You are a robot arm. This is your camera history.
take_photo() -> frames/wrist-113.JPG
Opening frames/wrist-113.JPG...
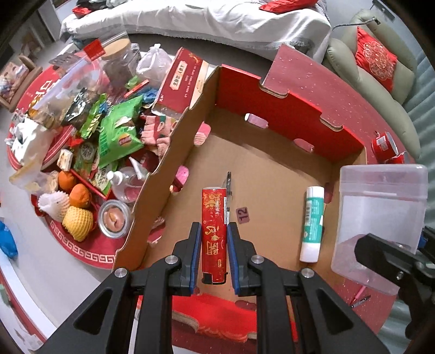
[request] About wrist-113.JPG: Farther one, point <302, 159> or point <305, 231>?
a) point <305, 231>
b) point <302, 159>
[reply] b
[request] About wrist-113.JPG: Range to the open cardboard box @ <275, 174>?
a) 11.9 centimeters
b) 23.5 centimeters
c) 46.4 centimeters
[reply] b
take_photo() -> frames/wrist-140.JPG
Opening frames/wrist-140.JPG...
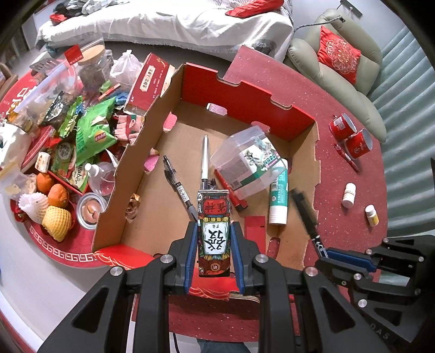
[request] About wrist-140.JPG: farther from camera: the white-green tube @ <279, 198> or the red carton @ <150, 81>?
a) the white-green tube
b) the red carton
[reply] b
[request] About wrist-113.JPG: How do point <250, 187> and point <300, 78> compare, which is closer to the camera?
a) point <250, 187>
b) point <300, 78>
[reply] a
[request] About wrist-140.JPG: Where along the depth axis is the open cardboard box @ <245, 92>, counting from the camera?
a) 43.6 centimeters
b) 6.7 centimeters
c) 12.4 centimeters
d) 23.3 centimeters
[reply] d
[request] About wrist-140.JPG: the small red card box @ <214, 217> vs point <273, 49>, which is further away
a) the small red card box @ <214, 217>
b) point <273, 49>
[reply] b
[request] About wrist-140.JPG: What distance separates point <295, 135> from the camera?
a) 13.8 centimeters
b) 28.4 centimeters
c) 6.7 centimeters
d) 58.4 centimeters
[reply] b
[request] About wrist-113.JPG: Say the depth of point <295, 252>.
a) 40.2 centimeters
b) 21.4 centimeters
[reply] b
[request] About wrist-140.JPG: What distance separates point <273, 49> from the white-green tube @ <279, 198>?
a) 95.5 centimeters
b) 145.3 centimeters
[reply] a
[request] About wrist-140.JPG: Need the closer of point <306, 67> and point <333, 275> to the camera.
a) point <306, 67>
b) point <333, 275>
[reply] b
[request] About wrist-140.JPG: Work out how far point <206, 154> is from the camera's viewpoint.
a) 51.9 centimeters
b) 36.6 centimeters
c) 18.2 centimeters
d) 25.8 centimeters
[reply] d
